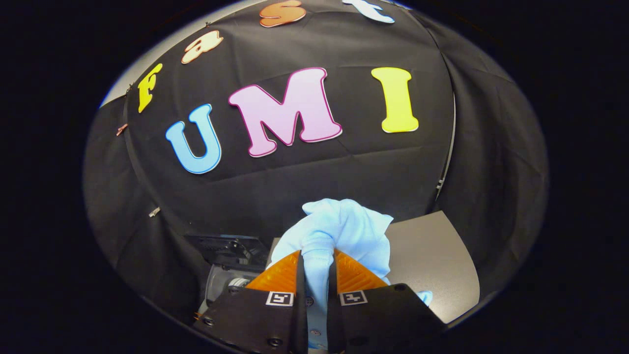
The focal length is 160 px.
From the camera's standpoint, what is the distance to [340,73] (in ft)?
1.343

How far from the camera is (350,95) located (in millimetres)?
455

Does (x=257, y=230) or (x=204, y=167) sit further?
(x=257, y=230)

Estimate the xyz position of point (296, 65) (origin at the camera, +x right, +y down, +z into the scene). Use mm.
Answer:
(-74, -452, 389)

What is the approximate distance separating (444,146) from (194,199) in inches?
49.72

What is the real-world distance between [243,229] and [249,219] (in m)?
0.120

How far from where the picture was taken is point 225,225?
2.530 ft

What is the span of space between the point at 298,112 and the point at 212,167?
44.2 cm

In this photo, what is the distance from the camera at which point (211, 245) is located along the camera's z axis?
0.375 metres

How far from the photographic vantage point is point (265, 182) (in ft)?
2.068

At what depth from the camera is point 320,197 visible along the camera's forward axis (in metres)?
0.678

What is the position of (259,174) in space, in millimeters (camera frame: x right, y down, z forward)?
(-237, -43, 610)

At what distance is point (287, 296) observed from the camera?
6.2 cm

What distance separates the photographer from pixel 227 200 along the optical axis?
2.203 ft

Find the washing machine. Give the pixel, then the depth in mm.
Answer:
[231,268], 467 mm

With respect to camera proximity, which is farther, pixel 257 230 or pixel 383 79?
pixel 257 230

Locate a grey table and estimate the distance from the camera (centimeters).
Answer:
[437,265], 17.3 centimeters

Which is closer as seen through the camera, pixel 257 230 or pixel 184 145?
pixel 184 145

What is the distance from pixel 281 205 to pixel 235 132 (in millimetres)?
406
